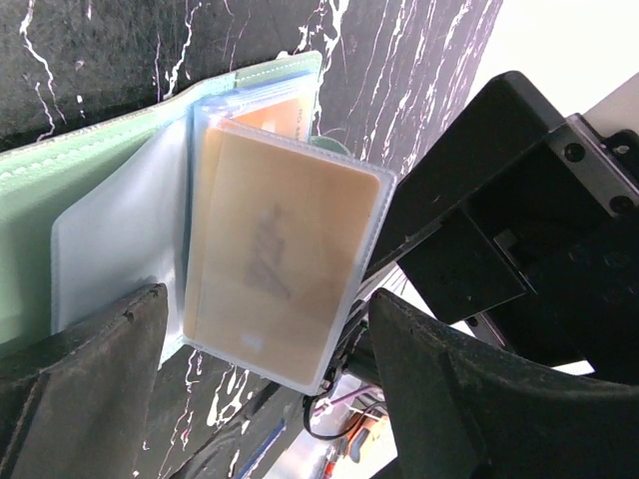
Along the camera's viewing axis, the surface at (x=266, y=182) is five inches out.
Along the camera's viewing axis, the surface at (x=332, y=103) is nine inches out.
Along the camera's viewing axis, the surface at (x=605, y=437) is two inches out.
